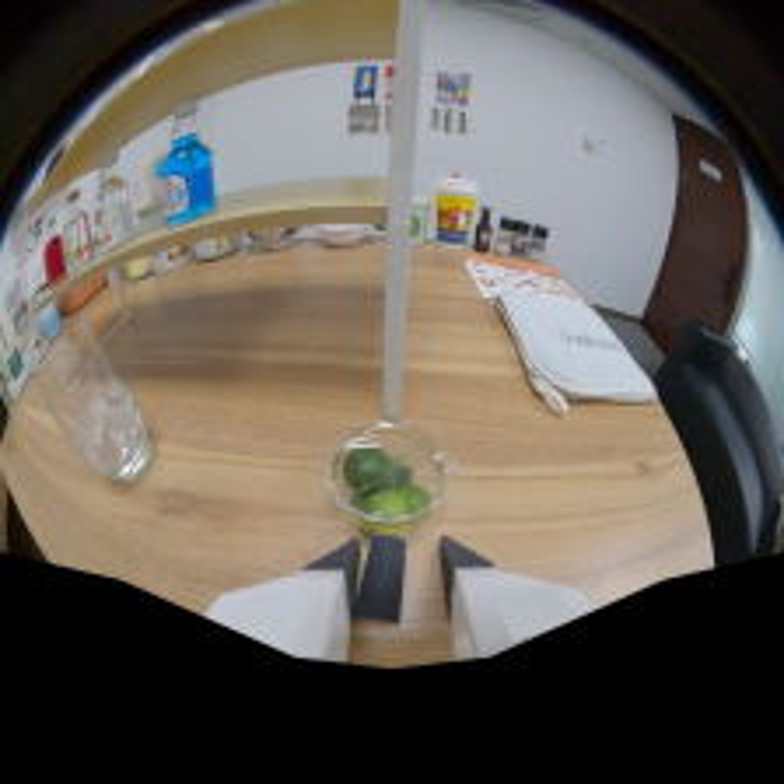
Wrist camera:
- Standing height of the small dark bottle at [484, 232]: 3.4 inches.
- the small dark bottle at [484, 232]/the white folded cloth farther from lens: The small dark bottle.
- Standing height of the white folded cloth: 0.8 inches.
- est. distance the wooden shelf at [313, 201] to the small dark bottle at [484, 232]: 19.3 inches.
